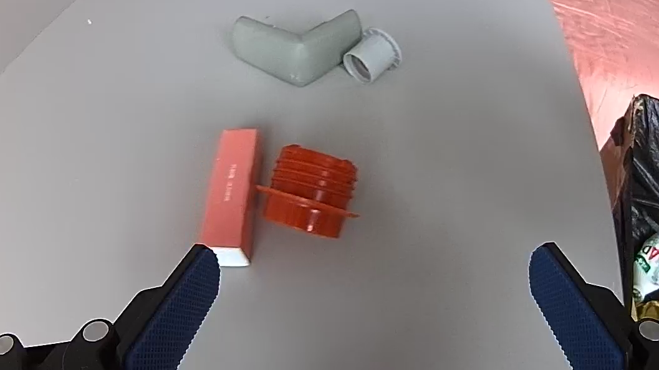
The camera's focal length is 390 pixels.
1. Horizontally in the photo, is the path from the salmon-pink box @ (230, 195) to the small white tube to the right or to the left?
right
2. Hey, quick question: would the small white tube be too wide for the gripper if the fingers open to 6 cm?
nope
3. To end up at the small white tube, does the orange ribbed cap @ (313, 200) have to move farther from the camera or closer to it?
farther
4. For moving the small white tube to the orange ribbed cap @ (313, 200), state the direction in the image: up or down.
down
